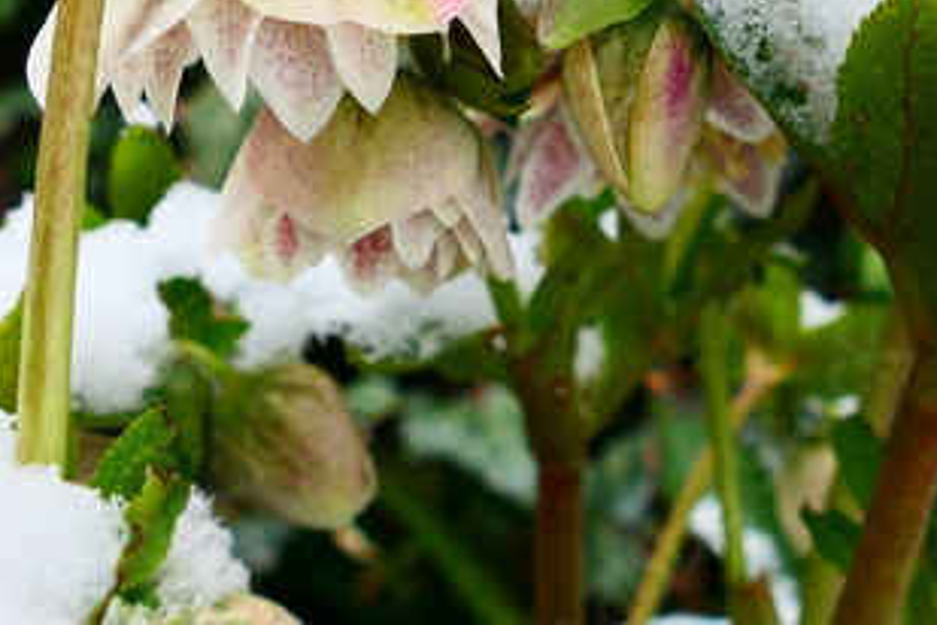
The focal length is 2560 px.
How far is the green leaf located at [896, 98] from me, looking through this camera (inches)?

approx. 16.7 in

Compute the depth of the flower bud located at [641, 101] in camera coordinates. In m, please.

approx. 0.420 m

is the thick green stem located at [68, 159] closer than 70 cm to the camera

yes

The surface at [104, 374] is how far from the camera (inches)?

approx. 19.5 in

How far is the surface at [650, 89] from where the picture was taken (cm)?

approx. 42.1 cm

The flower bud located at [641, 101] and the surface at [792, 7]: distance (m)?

approx. 0.034 m

